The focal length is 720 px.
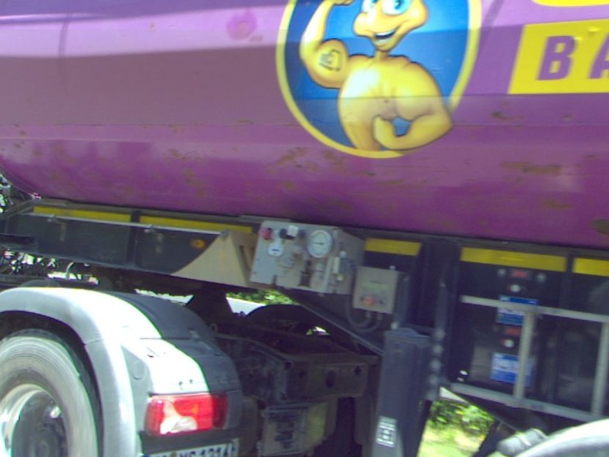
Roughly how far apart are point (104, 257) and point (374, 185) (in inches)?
61.4

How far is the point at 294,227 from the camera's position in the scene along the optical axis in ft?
10.6

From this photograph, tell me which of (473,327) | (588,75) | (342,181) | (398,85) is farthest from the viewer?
(342,181)

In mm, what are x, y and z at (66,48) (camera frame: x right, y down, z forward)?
(-1031, -756, 3398)

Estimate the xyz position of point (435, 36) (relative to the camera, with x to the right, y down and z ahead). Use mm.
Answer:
(426, -589, 2328)

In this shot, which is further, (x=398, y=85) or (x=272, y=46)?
(x=272, y=46)

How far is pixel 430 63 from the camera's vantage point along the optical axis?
2.35 metres

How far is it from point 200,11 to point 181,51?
17 centimetres

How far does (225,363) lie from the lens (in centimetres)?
260

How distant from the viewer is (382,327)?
14.2ft

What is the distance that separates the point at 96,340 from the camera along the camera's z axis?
3.09 m

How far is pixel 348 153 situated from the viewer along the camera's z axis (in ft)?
8.85

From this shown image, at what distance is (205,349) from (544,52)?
155 centimetres

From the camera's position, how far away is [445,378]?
3.41m

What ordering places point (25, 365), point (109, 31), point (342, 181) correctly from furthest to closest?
1. point (25, 365)
2. point (109, 31)
3. point (342, 181)

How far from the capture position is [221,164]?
3.15 meters

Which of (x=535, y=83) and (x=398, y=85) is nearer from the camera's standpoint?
(x=535, y=83)

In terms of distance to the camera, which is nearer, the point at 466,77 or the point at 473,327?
the point at 466,77

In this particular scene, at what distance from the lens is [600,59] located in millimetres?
2020

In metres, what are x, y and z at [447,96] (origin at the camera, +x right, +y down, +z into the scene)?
(0.46, -0.41, 2.31)

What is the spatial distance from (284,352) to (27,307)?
2129mm

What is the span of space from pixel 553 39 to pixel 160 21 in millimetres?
1681

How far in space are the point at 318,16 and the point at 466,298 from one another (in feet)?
3.60
